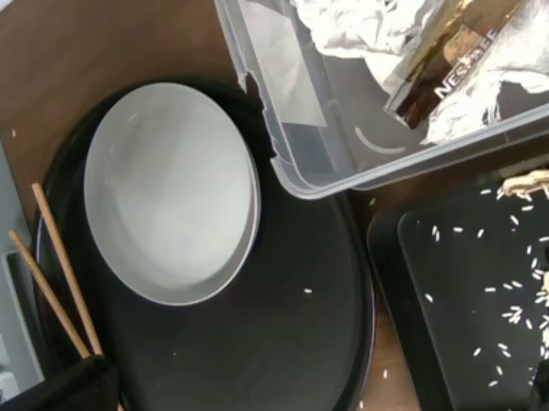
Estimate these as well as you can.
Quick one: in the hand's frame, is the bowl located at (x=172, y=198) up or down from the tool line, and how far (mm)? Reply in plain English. In the end effector's frame, the vertical correction needed to align with the bowl located at (x=172, y=198) is 90 mm down.
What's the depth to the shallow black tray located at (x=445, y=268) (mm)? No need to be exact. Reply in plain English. It's roughly 323 mm from the lens.
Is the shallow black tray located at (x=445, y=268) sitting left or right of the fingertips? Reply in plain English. It's right for the shallow black tray located at (x=445, y=268).
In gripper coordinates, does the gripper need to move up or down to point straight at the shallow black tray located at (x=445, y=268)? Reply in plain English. In the gripper's own frame, pointing straight at the shallow black tray located at (x=445, y=268) requires the gripper to move down.
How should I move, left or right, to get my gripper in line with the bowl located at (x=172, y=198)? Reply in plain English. The bowl? left.
